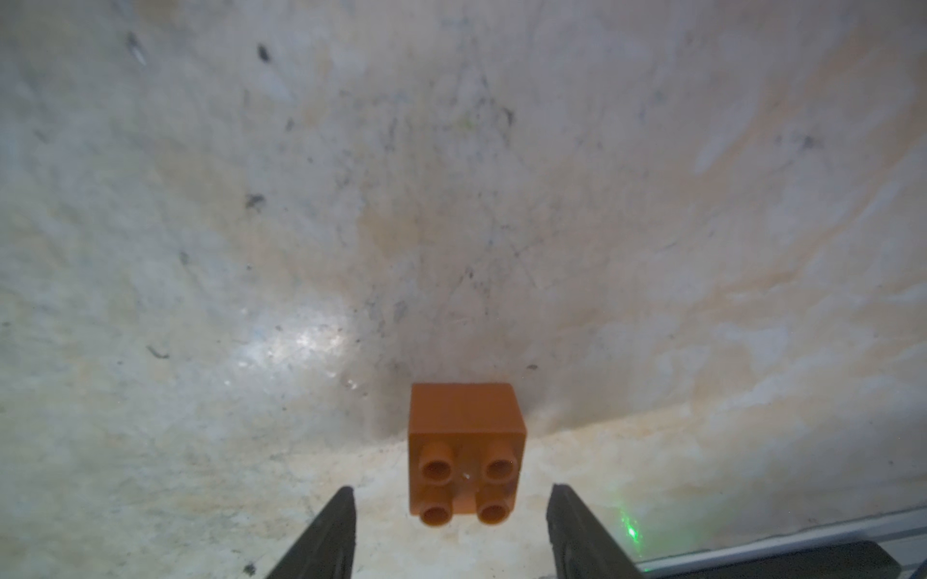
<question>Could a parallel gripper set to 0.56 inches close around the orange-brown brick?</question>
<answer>Nope.</answer>
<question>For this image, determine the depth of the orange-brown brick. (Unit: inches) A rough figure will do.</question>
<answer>About 3 inches.</answer>
